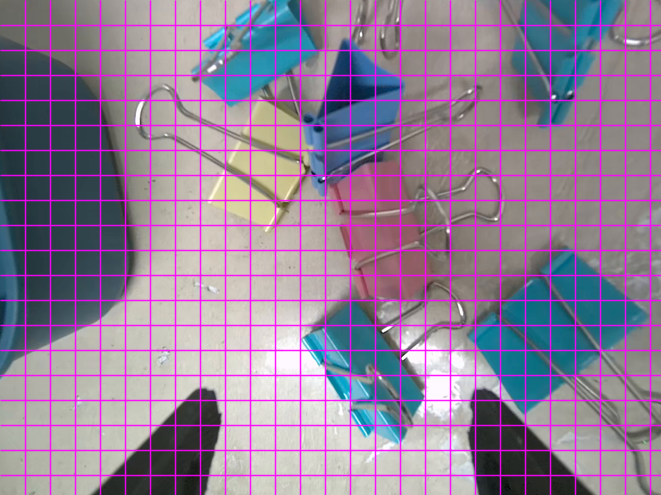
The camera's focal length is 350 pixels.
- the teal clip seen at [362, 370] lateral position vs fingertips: right by 0.7 centimetres
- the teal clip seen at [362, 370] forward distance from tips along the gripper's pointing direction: 3.7 centimetres
